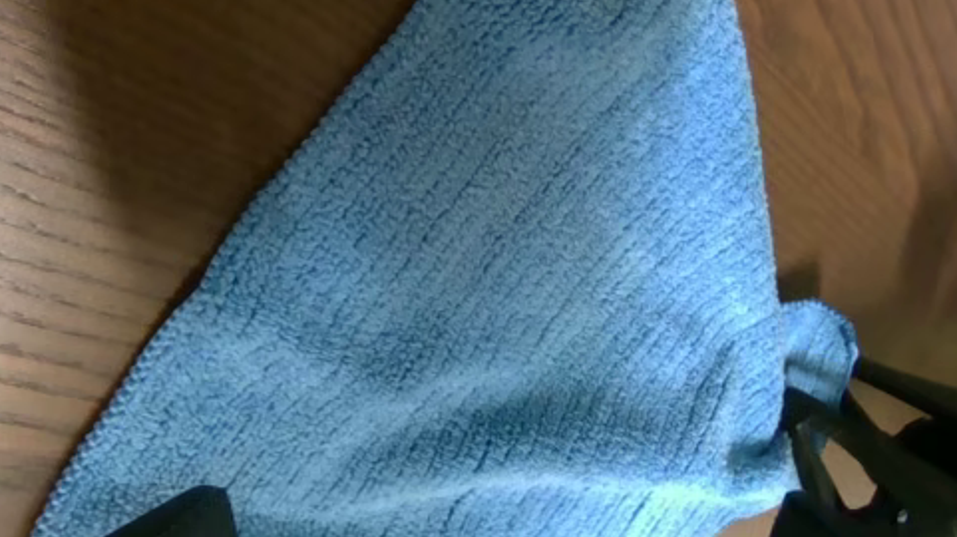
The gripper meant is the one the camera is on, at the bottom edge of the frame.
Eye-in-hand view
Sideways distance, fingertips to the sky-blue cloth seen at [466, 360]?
Left: 0.9 centimeters.
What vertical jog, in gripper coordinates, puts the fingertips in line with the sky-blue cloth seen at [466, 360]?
Down: 3.2 centimeters.
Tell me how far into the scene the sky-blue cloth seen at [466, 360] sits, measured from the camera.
19.6 centimeters.
